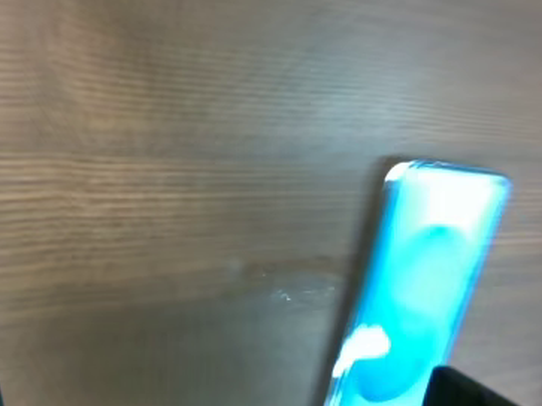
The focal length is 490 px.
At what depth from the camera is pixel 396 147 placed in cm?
19.9

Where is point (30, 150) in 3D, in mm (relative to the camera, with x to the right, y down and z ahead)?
(-65, -14, 125)

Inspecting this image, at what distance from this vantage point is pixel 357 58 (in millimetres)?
176

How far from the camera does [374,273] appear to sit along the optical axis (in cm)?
21.0

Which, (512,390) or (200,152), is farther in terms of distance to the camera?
(512,390)

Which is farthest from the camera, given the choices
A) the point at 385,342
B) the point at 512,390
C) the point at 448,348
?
the point at 512,390

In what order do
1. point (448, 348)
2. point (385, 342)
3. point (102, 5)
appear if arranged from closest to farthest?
point (102, 5)
point (385, 342)
point (448, 348)

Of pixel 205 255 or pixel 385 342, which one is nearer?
pixel 205 255

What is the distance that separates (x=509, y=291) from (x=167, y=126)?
0.225 meters

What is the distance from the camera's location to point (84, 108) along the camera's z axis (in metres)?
0.130

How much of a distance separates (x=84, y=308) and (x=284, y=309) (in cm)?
8.0

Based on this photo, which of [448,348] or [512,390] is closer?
[448,348]

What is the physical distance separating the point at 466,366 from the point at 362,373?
0.090 meters

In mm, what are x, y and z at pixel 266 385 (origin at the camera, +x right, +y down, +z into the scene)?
(-2, 77, 202)

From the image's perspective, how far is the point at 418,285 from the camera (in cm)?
23.0

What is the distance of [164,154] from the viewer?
147 mm

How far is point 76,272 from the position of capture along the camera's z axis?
14.2cm

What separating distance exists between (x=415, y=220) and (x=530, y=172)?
8.3 cm

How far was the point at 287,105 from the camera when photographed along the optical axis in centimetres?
16.5

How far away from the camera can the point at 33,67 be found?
0.392 feet

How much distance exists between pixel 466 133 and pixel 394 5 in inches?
2.77

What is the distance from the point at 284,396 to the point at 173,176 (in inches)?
4.56

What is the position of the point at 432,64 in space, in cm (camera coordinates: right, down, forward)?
(6.1, -5.3, 19.6)
